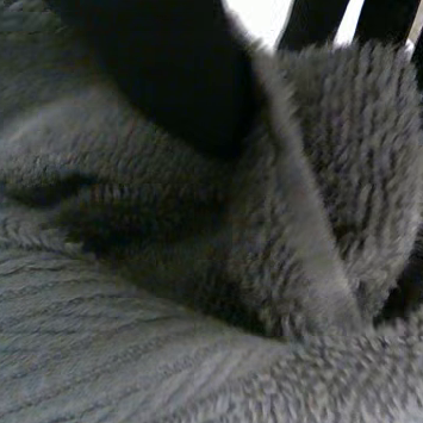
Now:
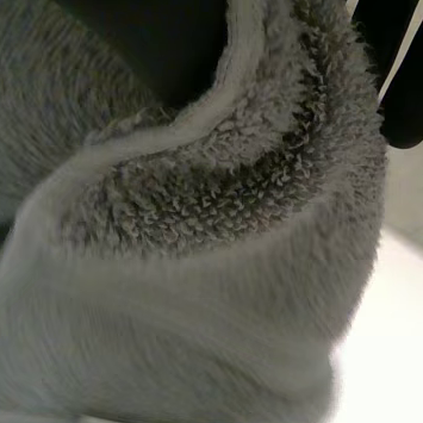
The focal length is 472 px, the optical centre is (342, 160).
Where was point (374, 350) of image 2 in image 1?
out of view
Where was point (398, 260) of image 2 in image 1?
out of view
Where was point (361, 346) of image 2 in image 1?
out of view
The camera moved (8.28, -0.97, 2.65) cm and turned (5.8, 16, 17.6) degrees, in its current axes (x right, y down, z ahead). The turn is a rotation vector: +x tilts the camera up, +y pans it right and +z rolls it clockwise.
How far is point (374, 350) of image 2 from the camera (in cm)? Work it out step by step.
In image 1: out of view, so can't triangulate
Depth ~ 39.3 cm
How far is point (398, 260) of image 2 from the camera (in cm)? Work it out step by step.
In image 1: out of view, so can't triangulate
Depth ~ 59.0 cm
